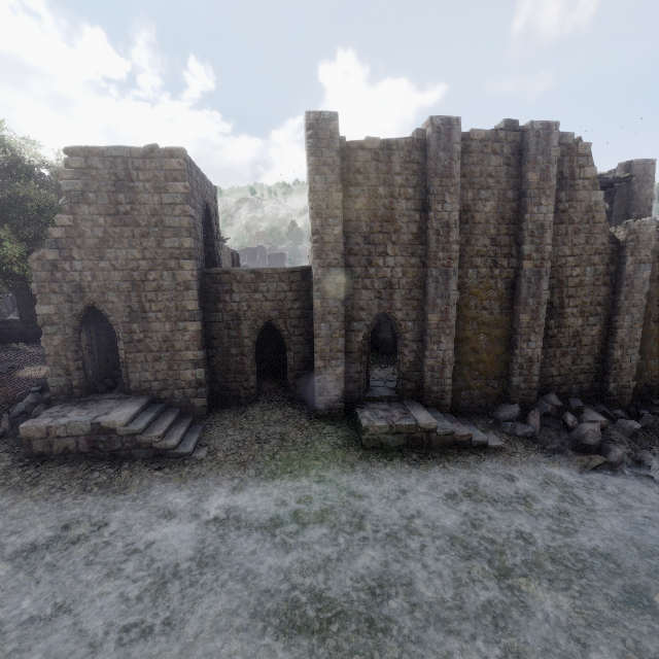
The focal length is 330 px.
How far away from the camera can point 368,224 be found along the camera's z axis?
14047 mm

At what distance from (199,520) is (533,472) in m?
12.0

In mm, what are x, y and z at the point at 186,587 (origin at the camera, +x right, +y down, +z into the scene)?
(-3469, 6275, 8016)

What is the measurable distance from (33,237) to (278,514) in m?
15.2

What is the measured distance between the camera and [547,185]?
14.1m

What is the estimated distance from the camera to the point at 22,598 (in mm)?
7543

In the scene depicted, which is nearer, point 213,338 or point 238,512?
point 238,512

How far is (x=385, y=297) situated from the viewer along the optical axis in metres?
14.6

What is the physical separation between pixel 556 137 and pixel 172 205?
15955 millimetres

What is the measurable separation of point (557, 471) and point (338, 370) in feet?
30.7

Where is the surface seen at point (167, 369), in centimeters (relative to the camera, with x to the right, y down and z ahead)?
(-680, 166, 1382)

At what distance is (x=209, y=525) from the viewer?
381 inches

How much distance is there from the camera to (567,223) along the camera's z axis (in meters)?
14.9

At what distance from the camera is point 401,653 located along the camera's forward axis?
22.5ft

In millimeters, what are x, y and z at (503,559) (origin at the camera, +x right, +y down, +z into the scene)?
(4776, 6335, 9070)

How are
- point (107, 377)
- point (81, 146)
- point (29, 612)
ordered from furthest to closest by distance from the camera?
point (107, 377)
point (81, 146)
point (29, 612)

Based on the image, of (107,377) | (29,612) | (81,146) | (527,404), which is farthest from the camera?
(527,404)

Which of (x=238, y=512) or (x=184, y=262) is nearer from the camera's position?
(x=238, y=512)

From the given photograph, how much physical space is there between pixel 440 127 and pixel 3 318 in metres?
32.4

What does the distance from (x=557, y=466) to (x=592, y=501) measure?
1.57m

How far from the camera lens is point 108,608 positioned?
7480 mm

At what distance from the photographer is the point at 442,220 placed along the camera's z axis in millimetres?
13891

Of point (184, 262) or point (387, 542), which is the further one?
point (184, 262)
